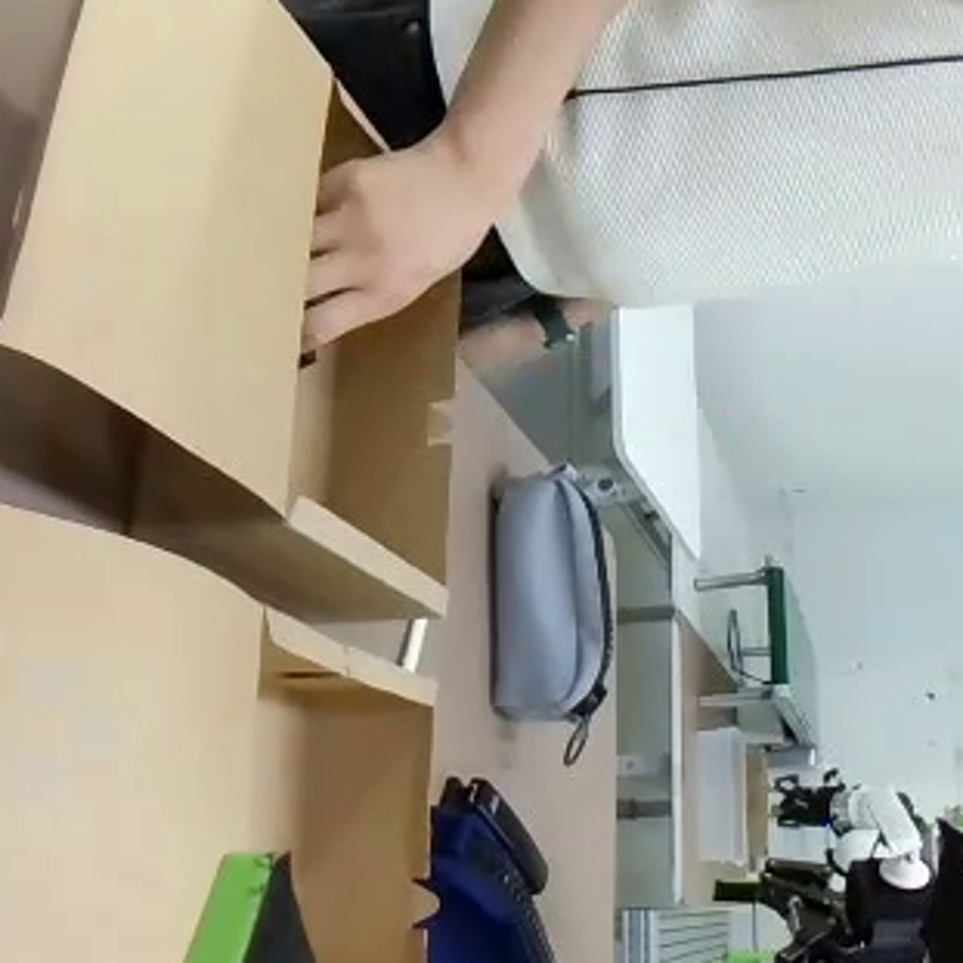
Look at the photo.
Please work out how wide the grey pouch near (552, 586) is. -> 101 mm
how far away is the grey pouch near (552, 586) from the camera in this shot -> 951 mm
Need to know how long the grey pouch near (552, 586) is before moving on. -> 216 mm
